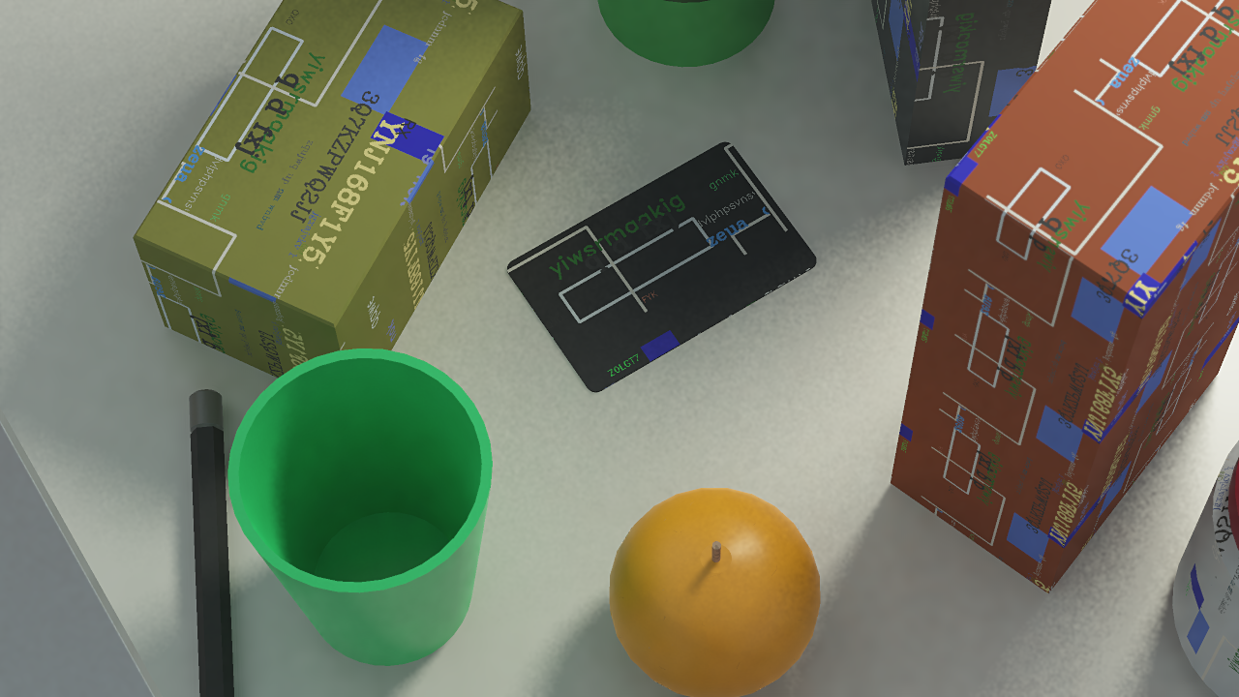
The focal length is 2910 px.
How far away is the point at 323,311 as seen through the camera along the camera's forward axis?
2.809 feet

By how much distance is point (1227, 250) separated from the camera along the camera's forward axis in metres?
0.763

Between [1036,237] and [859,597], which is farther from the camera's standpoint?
[859,597]

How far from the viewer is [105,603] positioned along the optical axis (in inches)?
34.92

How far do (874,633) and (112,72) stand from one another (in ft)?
1.034

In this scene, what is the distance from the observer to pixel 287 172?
876 mm

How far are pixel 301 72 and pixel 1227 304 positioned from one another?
0.941 feet

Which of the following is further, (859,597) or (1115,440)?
(859,597)

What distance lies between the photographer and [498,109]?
921mm

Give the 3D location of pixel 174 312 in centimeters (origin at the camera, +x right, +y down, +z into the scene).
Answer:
(-13.9, -1.1, 90.8)

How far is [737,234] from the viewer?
3.068 feet

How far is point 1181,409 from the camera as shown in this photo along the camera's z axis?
2.911 ft

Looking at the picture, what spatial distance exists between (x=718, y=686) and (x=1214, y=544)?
0.146 meters

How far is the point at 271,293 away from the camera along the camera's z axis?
859 millimetres

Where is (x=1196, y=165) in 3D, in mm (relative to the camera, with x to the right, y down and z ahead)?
(143, -45, 720)

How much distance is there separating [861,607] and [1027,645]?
0.051 m

